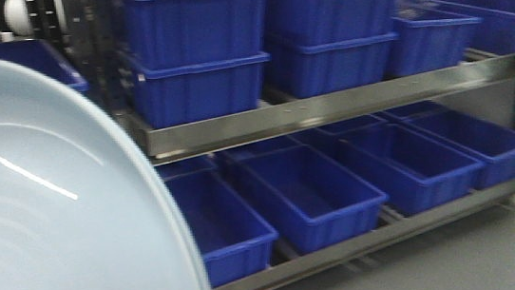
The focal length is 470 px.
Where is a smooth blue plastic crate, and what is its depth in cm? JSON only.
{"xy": [201, 91], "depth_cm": 123.3}
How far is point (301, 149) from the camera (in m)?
2.00
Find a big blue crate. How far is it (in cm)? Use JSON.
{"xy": [197, 196], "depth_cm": 187.6}
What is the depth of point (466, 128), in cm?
227.9
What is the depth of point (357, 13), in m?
1.34
